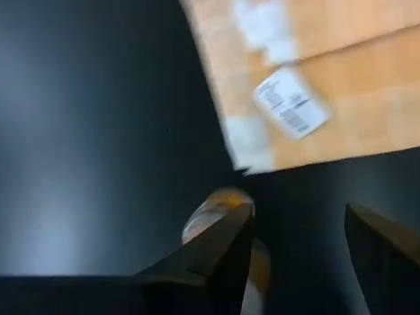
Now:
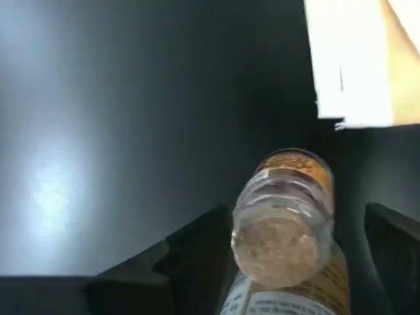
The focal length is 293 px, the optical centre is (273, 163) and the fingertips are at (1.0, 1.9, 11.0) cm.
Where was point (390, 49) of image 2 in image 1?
[266, 130]
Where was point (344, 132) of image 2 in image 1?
[252, 176]
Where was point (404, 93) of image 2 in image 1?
[278, 152]
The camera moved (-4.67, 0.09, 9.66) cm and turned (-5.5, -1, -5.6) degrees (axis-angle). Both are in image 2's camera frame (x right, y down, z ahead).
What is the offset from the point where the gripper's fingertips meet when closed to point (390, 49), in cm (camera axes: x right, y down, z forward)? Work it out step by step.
In image 1: (266, 130)
Lens distortion: small
With the camera's turn undone = (266, 130) rotated by (5.5, 1, 5.6) degrees = (276, 101)
Parallax in x = 276 − 390 = -114 px
Pixels from centre = 276 − 273 = 3 px
Depth = (focal length × move right − pixels from centre × move ahead) / parallax = (293 × (-4.67) − 3 × 9.66) / (-114) = (-1368.31 − 28.98) / (-114) = -1397.29 / (-114) = 12.3 cm
Right of the camera = (x − centre x) × depth / focal length = (390 − 273) × 12.3 / 293 = 4.9 cm
Down from the camera = (y − centre y) × depth / focal length = (49 − 163) × 12.3 / 293 = -4.8 cm
Offset = (right, down, depth) − fingertips = (4.9, -4.8, 12.3) − (1.0, 1.9, 11.0) = (3.9, -6.7, 1.3) cm
Between the fingers? no
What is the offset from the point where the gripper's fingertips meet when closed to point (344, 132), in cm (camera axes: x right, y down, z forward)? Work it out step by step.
In image 1: (252, 176)
Lens distortion: small
With the camera's turn undone = (252, 176) rotated by (5.5, 1, 5.6) degrees = (257, 146)
Parallax in x = 257 − 344 = -87 px
Pixels from centre = 257 − 273 = -16 px
Depth = (focal length × move right − pixels from centre × move ahead) / parallax = (293 × (-4.67) − (-16) × 9.66) / (-87) = (-1368.31 − (-154.56)) / (-87) = -1213.75 / (-87) = 14.0 cm
Right of the camera = (x − centre x) × depth / focal length = (344 − 273) × 14.0 / 293 = 3.4 cm
Down from the camera = (y − centre y) × depth / focal length = (132 − 163) × 14.0 / 293 = -1.5 cm
Offset = (right, down, depth) − fingertips = (3.4, -1.5, 14.0) − (1.0, 1.9, 11.0) = (2.4, -3.4, 3.0) cm
Between the fingers? no
